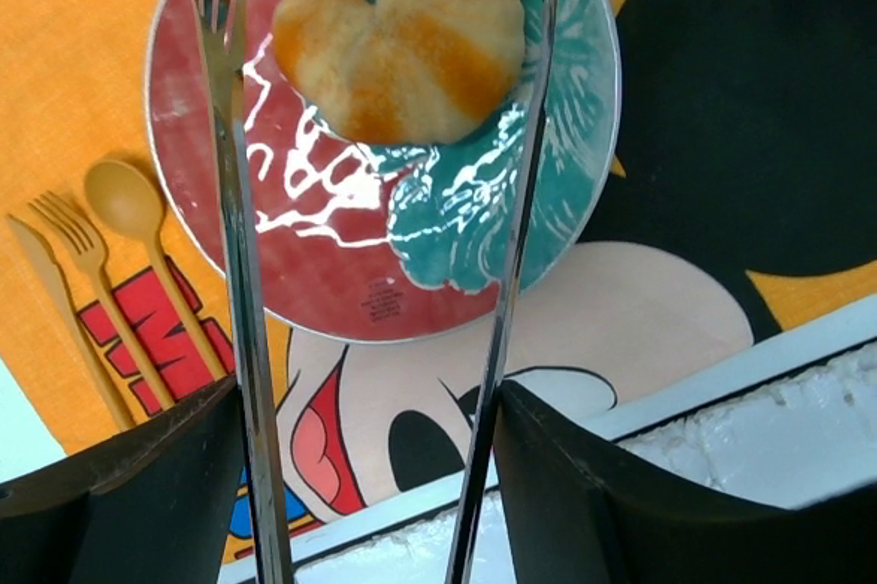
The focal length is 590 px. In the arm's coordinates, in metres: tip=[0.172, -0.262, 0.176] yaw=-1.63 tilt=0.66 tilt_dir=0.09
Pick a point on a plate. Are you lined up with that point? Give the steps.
Plate: at (384, 238)
Going straight down, the gripper lands at: (417, 292)
Offset right in the picture ≈ -0.018 m
Offset up in the picture ≈ 0.025 m
Picture right, in the arm's axes = (cos(yaw), sin(yaw)) = (cos(-1.63), sin(-1.63)) = (-0.059, -0.998)
Picture up, in the arm's axes = (-sin(yaw), cos(yaw)) = (0.998, -0.059)
Move = offset right * picture right + offset up * picture up = -0.018 * (-0.059, -0.998) + 0.025 * (0.998, -0.059) = (0.026, 0.016) m
Target = tip + move = (0.172, -0.262) + (0.026, 0.016) = (0.198, -0.246) m
Distance to move = sqrt(0.026^2 + 0.016^2) = 0.031 m
Lined up (within 0.02 m)? 0.031 >= 0.02, so no
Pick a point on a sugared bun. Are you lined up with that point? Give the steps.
Sugared bun: at (414, 66)
Going straight down, the gripper lands at: (417, 292)
Offset right in the picture ≈ 0.001 m
Offset up in the picture ≈ 0.096 m
Picture right, in the arm's axes = (cos(yaw), sin(yaw)) = (cos(-1.63), sin(-1.63)) = (-0.059, -0.998)
Picture up, in the arm's axes = (-sin(yaw), cos(yaw)) = (0.998, -0.059)
Move = offset right * picture right + offset up * picture up = 0.001 * (-0.059, -0.998) + 0.096 * (0.998, -0.059) = (0.096, -0.007) m
Target = tip + move = (0.172, -0.262) + (0.096, -0.007) = (0.268, -0.269) m
Distance to move = sqrt(0.096^2 + (-0.007)^2) = 0.096 m
Lined up (within 0.02 m)? 0.096 >= 0.02, so no
